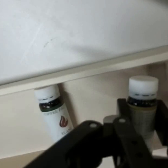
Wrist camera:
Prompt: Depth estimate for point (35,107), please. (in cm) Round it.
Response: 22 cm

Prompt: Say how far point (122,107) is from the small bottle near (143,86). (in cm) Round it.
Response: 2 cm

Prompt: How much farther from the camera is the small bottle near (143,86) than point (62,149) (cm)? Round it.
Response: 5 cm

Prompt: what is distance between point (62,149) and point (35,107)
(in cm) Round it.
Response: 12 cm

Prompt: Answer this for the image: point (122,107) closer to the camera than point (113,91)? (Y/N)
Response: Y

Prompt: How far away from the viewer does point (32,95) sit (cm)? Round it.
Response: 21 cm

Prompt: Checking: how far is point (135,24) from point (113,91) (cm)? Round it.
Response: 7 cm

